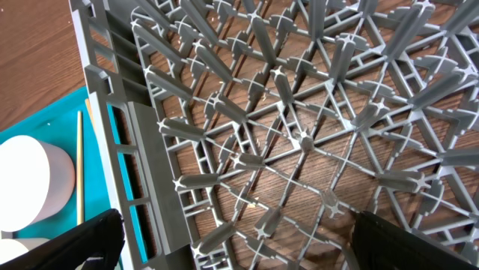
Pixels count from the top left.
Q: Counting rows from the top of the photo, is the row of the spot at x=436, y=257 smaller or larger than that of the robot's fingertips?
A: The row number is larger for the spot at x=436, y=257.
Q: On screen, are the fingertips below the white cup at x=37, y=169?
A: Yes.
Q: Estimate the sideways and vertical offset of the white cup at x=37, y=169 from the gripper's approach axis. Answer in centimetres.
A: It's 25.0 cm left and 9.3 cm down.
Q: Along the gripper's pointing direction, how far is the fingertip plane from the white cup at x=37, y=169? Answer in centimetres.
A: Close to 18.1 cm.
